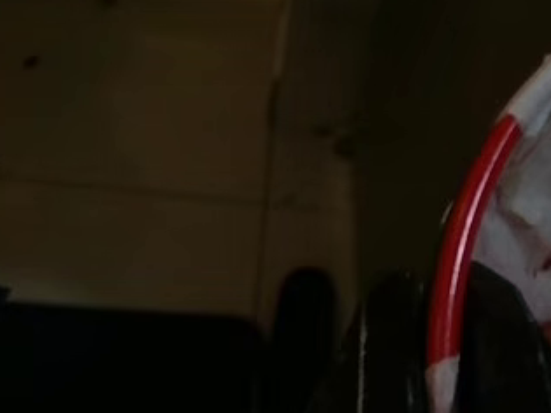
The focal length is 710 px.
From where the picture was taken, the point at x=352, y=361 is about 77 mm away.
A string stretched from the point at x=205, y=219 to the point at x=469, y=189 would measure 920 mm.
The point at x=247, y=181 sits 1032 mm from the camera.
From the point at x=520, y=366 to the point at x=352, y=361 it is 18 mm.
The point at x=340, y=130 lies at roughly 1080 mm from the camera.
